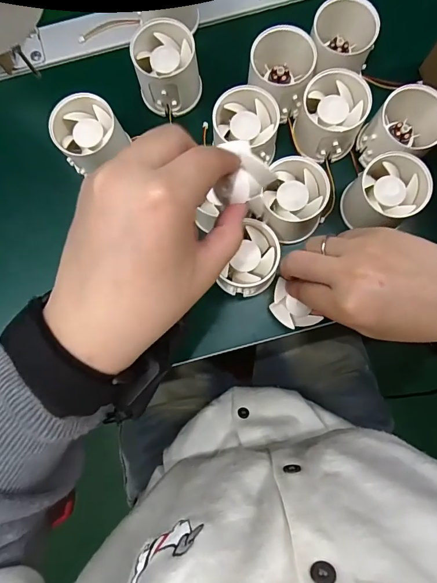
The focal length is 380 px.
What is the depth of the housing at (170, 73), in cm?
32.6
